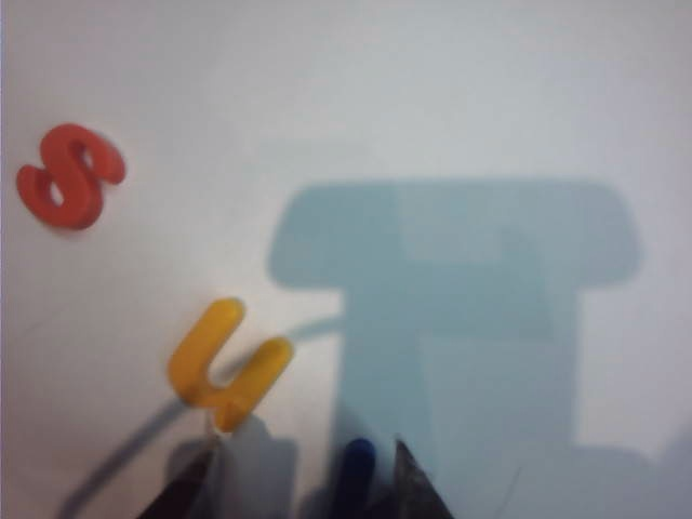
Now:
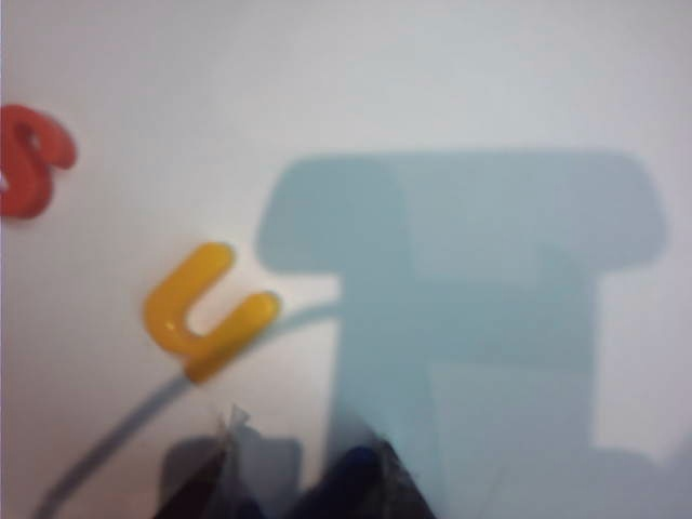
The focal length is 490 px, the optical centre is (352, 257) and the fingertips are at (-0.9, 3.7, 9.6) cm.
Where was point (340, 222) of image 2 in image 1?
[346, 242]
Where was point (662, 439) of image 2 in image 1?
[656, 439]
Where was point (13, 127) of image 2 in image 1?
[67, 144]
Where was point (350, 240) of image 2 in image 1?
[354, 259]
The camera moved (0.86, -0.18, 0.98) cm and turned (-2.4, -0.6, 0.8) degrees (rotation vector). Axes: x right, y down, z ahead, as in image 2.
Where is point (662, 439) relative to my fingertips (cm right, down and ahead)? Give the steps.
Match in image 1: (656, 439)
Lens distortion: small
Corrected for the turn = (656, 439) rotated by (2.4, 0.6, -0.8) degrees = (661, 413)
Parallax in y = 413 - 439 = -26 px
Pixels from centre = 413 - 257 = 156 px
Depth = (focal length * move down - pixels from centre * move ahead) / parallax = (490 * (-0.18) - 156 * 0.98) / (-26) = (-88.2 - 152.88) / (-26) = -241.08 / (-26) = 9.3 cm
Right of the camera = (x - centre x) * depth / focal length = (662 - 352) * 9.3 / 490 = 5.9 cm
Down from the camera = (y - centre y) * depth / focal length = (439 - 257) * 9.3 / 490 = 3.5 cm
Offset = (right, down, depth) - fingertips = (5.9, 3.5, 9.3) - (-0.9, 3.7, 9.6) = (6.8, -0.2, -0.3) cm
Between the fingers? no
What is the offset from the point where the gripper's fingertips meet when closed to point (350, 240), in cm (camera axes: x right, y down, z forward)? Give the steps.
Match in image 1: (354, 259)
Lens distortion: small
Corrected for the turn = (354, 259) rotated by (2.4, 0.6, -0.8) degrees = (359, 238)
Parallax in x = 359 - 350 = 9 px, too small to triangulate
Depth ≈ 10.7 cm
Right of the camera = (x - centre x) * depth / focal length = (350 - 352) * 10.7 / 490 = 0.0 cm
Down from the camera = (y - centre y) * depth / focal length = (240 - 257) * 10.7 / 490 = -0.4 cm
Offset = (right, down, depth) - fingertips = (0.0, -0.4, 10.7) - (-0.9, 3.7, 9.6) = (0.9, -4.1, 1.1) cm
Between the fingers? no
